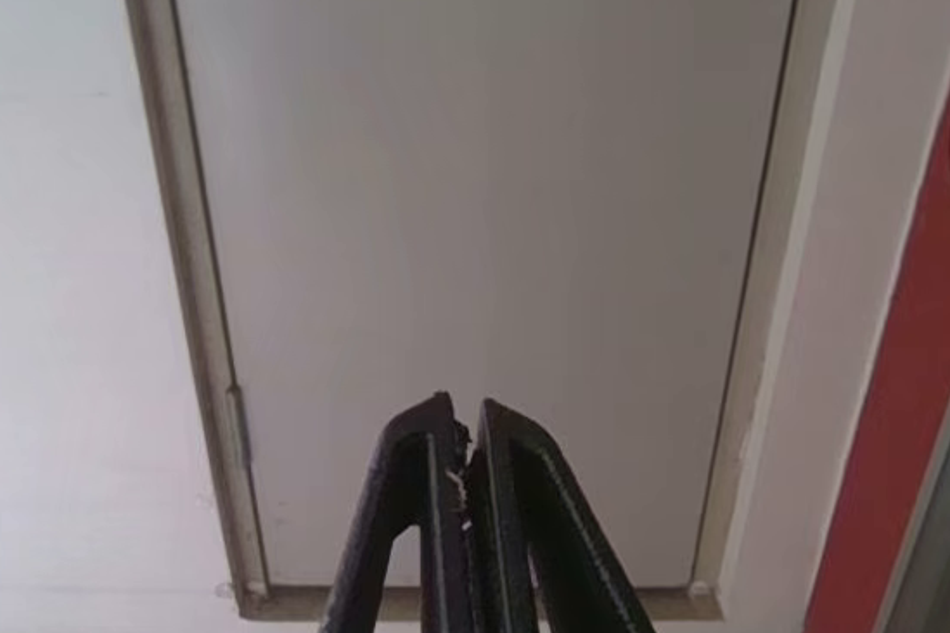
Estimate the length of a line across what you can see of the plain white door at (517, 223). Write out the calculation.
True span ≈ 49.4 cm
Opposite edges: (211, 223), (753, 223)
Apparent span = 753 - 211 = 542 px
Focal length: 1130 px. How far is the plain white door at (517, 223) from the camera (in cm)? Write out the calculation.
Distance from the camera = focal length * true span / apparent span = 1130 * 49.4 / 542 = 103.0 cm
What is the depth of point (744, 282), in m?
1.05
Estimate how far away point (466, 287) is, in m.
1.07
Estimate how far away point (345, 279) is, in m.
1.07
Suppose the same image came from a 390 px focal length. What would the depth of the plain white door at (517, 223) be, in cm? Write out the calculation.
Distance from the camera = focal length * true span / apparent span = 390 * 49.4 / 542 = 35.5 cm
